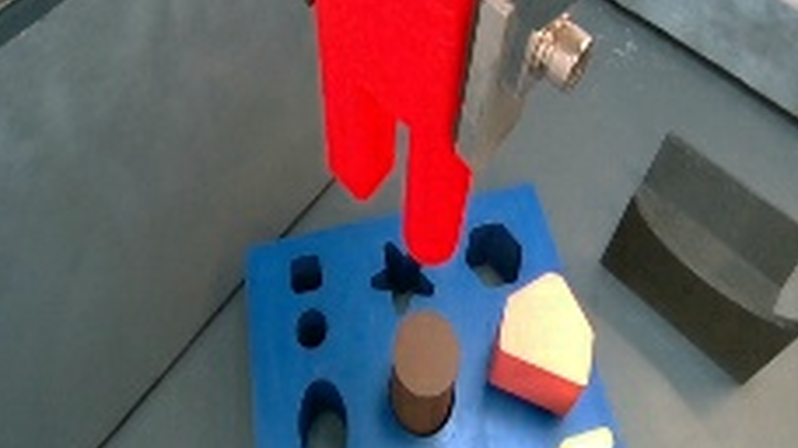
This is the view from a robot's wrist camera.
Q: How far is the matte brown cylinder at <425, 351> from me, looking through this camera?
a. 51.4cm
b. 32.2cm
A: b
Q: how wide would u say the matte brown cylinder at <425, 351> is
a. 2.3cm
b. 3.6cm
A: b
